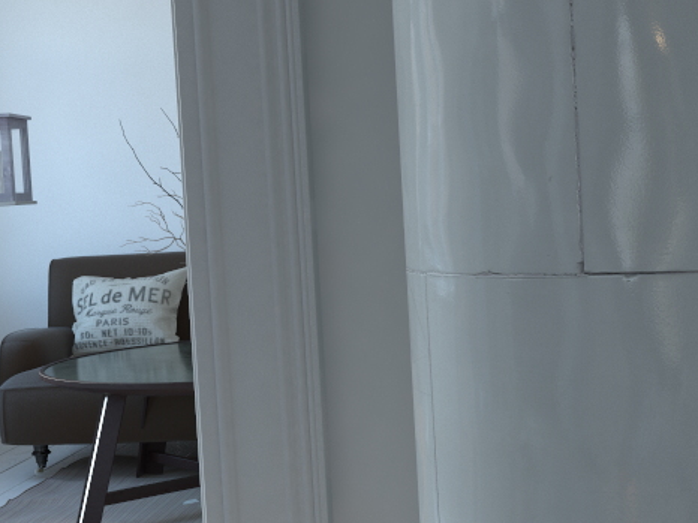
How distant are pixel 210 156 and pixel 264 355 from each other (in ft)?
0.92

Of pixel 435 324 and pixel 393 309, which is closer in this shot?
pixel 435 324

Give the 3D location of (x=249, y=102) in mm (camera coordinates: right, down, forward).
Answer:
(-134, -215, 1805)

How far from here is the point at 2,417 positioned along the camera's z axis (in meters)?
5.18

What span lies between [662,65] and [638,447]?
34 cm

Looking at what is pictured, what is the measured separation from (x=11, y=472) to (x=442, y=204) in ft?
14.4

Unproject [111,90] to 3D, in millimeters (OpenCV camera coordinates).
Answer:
(-1062, -765, 6000)

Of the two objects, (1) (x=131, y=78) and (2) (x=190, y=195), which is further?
(1) (x=131, y=78)

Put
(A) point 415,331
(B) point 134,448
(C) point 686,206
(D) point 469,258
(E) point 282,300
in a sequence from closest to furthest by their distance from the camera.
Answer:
(C) point 686,206, (D) point 469,258, (A) point 415,331, (E) point 282,300, (B) point 134,448

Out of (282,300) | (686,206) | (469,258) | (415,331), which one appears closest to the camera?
(686,206)

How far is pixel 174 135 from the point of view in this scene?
597 centimetres

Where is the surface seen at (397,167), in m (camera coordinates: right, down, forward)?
(0.07, -0.13, 1.83)

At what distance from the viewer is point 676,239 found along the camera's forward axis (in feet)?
3.84

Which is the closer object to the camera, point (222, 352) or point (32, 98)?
point (222, 352)

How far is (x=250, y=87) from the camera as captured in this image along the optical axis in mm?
1804

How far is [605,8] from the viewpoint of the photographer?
1.18 m

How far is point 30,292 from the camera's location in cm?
611

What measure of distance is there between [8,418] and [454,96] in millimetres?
4175

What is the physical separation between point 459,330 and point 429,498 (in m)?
0.22

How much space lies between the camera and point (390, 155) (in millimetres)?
1834

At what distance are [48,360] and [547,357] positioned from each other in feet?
14.4

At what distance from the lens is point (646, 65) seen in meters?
1.17

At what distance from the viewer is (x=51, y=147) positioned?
6059 mm
